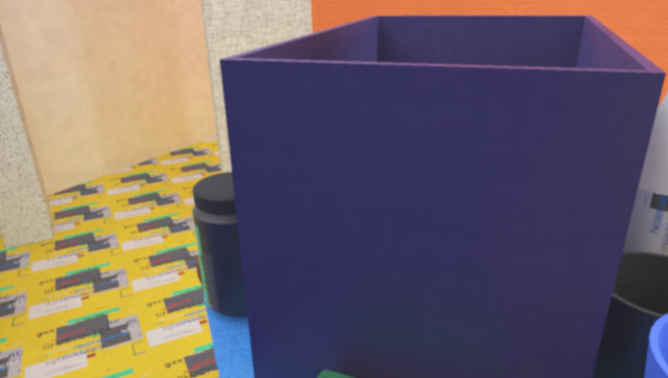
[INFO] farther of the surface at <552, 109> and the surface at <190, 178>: surface at <190, 178>
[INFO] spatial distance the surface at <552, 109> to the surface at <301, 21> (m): 1.717
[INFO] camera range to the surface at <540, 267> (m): 0.246
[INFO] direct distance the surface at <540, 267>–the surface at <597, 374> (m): 0.147
